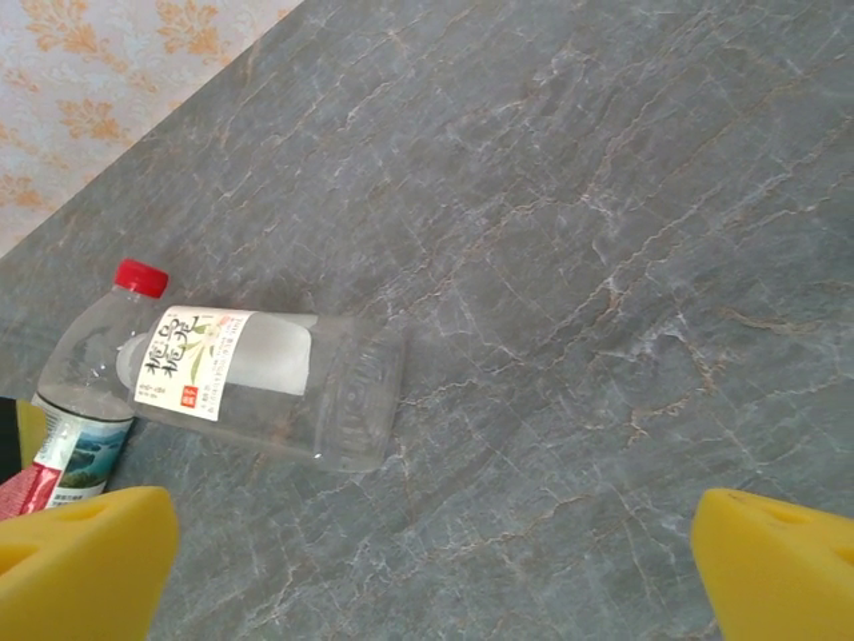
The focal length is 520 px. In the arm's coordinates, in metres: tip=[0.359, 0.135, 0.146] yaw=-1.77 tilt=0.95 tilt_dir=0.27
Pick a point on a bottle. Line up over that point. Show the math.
Bottle: at (295, 386)
Where the gripper would land: (617, 511)
Offset right in the image ≈ -0.119 m
Offset up in the image ≈ 0.053 m
Image right, in the arm's axes = (cos(yaw), sin(yaw)) = (cos(-1.77), sin(-1.77)) = (-0.198, -0.980)
Image up, in the arm's axes = (-sin(yaw), cos(yaw)) = (0.980, -0.198)
Move = offset right × image right + offset up × image up = -0.119 × (-0.198, -0.980) + 0.053 × (0.980, -0.198) = (0.076, 0.106) m
Goal = tip + move = (0.359, 0.135) + (0.076, 0.106) = (0.435, 0.241) m
Length of the move = √(0.076² + 0.106²) = 0.130 m
Lined up before the move (within 0.02 m)? 0.130 ≥ 0.02, so no
